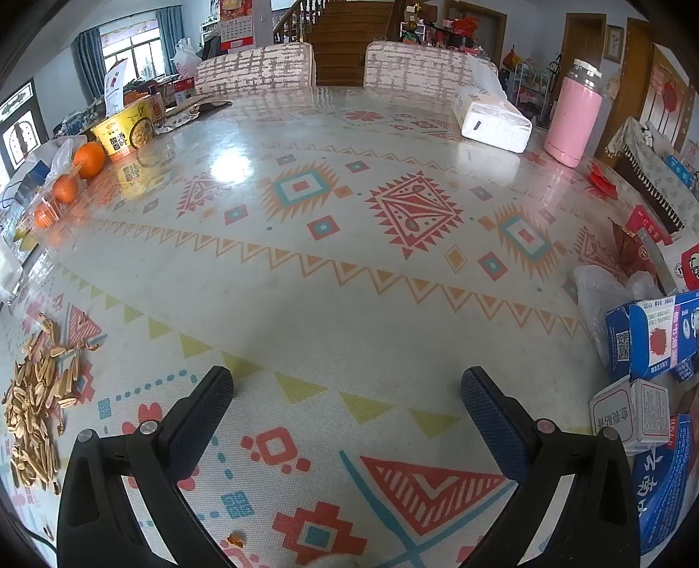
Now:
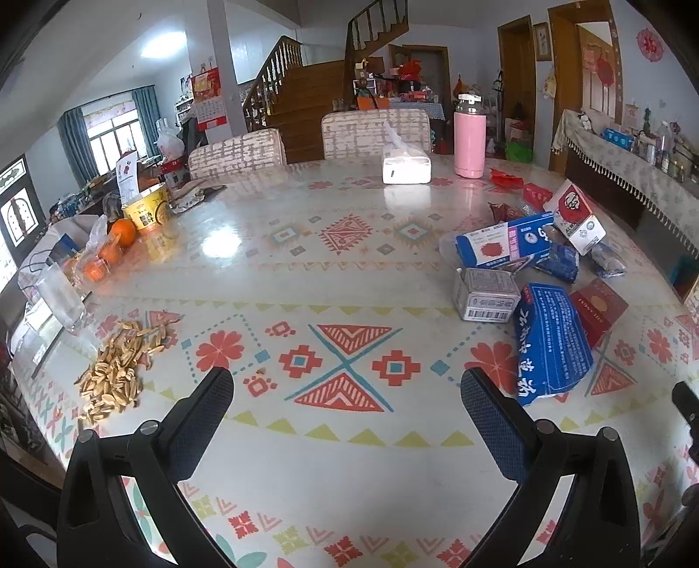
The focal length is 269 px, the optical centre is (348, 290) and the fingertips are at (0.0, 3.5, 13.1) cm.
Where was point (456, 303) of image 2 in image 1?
[597, 426]
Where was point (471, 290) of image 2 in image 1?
[642, 436]
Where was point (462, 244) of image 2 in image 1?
[635, 322]
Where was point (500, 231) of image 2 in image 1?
[668, 309]
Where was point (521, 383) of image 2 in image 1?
out of view
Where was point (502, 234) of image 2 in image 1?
[669, 316]
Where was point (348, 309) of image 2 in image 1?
[430, 421]
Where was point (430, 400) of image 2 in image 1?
out of view
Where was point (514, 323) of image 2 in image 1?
[639, 461]
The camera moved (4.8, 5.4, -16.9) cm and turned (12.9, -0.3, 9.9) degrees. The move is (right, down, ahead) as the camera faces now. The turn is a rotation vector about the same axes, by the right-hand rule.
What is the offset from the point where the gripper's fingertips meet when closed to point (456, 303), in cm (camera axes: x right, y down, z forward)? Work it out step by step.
Match in image 1: (597, 426)
Lens distortion: too large to triangulate
Depth by eye ≈ 23.6 cm
Right of the camera ≈ 10.1 cm
Down from the camera ≈ 1.2 cm
Offset = (right, down, depth) - fingertips = (10.1, 1.2, 23.6) - (0.0, 3.5, 13.1) = (10.1, -2.3, 10.5) cm
Between the fingers? no
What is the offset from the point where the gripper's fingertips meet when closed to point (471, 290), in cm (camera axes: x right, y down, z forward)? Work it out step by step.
Match in image 1: (642, 436)
Lens distortion: too large to triangulate
Depth by eye ≈ 20.5 cm
Right of the camera ≈ 10.2 cm
Down from the camera ≈ 0.0 cm
Offset = (right, down, depth) - fingertips = (10.2, 0.0, 20.5) - (0.0, 3.5, 13.1) = (10.2, -3.5, 7.4) cm
Between the fingers? no
